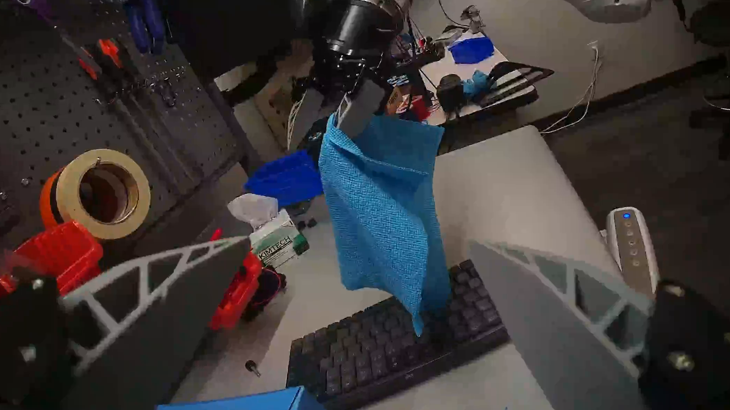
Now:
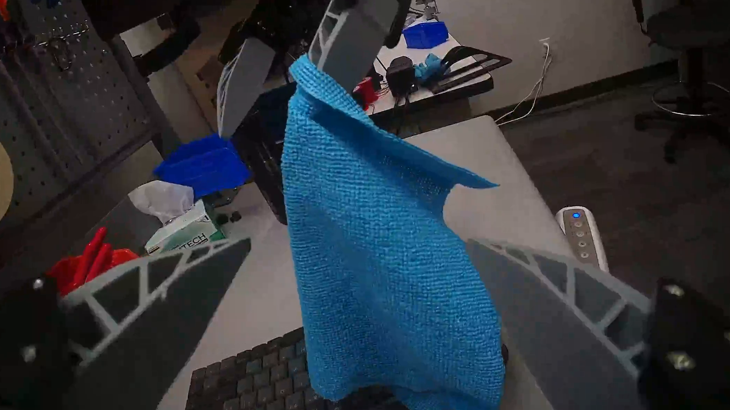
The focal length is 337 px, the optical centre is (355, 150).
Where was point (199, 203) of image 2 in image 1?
[283, 211]
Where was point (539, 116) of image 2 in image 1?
[593, 120]
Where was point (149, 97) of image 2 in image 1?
[236, 125]
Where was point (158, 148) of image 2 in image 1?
[244, 167]
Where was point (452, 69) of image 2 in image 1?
[498, 83]
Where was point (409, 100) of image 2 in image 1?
[459, 114]
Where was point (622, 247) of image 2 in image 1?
[678, 246]
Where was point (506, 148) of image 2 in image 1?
[548, 153]
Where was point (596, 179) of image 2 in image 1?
[652, 180]
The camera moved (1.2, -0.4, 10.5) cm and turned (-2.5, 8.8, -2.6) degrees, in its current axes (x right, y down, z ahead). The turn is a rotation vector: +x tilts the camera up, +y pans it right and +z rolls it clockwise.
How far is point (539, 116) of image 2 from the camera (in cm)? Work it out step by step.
In image 1: (593, 120)
Lens distortion: too large to triangulate
Depth by eye ≈ 235.3 cm
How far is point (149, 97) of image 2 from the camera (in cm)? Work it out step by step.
In image 1: (236, 125)
Lens distortion: too large to triangulate
Depth by eye ≈ 65.8 cm
